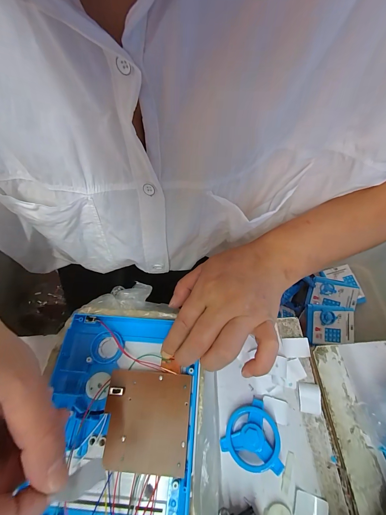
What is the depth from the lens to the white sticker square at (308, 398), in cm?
24.8
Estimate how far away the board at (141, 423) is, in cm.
21.1
